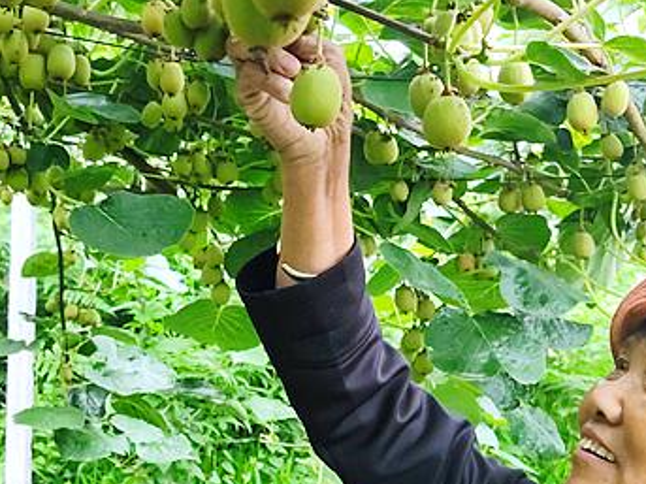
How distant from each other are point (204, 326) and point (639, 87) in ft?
1.91

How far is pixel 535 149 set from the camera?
1580mm

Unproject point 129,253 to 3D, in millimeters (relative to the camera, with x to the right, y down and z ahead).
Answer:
(-169, 10, 1103)

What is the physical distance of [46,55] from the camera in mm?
1123

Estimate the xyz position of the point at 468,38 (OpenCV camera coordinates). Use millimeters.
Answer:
(110, -154, 966)

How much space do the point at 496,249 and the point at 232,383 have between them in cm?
205

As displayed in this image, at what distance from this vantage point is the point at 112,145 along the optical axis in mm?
1235

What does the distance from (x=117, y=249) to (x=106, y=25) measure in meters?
0.19

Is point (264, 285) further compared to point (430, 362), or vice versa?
point (430, 362)

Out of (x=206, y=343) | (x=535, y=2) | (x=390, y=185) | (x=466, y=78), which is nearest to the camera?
(x=466, y=78)

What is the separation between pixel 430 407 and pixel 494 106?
1.00 feet

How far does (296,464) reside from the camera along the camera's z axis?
389 cm

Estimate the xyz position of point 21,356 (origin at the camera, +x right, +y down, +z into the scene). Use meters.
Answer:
(-0.69, 0.26, 2.91)

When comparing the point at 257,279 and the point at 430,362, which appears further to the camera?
the point at 430,362

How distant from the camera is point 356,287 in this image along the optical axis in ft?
3.31

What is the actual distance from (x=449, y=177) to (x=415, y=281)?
18cm

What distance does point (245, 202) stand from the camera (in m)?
1.40

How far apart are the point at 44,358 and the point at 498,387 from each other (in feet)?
5.94

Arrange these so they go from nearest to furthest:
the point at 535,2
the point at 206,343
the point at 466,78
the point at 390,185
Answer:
the point at 466,78, the point at 535,2, the point at 390,185, the point at 206,343

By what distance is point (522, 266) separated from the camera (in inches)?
50.4

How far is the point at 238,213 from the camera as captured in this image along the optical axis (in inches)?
55.6

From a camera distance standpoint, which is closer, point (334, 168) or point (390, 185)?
point (334, 168)

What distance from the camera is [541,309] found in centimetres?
124
